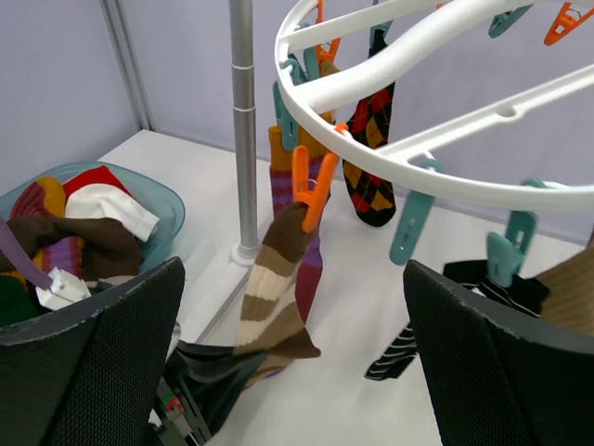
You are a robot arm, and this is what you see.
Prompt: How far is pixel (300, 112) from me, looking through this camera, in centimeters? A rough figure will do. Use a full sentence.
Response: From where the picture was taken, pixel (300, 112) is about 23 centimeters away.

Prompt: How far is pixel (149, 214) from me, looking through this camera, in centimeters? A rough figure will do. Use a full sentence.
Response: From where the picture was taken, pixel (149, 214) is about 55 centimeters away.

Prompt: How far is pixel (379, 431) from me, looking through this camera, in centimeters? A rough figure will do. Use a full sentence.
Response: From where the picture was taken, pixel (379, 431) is about 38 centimeters away.

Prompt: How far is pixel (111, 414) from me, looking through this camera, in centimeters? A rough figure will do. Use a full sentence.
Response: From where the picture was taken, pixel (111, 414) is about 9 centimeters away.

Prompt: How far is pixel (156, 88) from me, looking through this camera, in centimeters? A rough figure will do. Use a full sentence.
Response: From where the picture was taken, pixel (156, 88) is about 77 centimeters away.

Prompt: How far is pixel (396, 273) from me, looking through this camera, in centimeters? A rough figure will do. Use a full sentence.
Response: From where the picture was taken, pixel (396, 273) is about 54 centimeters away.

